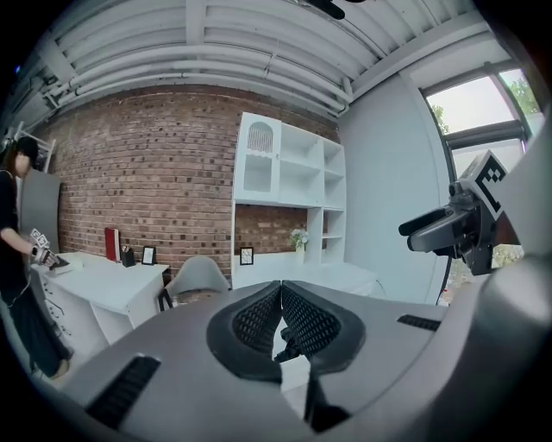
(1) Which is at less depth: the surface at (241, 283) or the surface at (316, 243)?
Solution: The surface at (241, 283)
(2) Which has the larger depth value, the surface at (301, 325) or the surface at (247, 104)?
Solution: The surface at (247, 104)
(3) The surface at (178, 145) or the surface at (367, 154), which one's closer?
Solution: The surface at (178, 145)
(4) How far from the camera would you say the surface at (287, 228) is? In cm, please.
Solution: About 126.9 centimeters
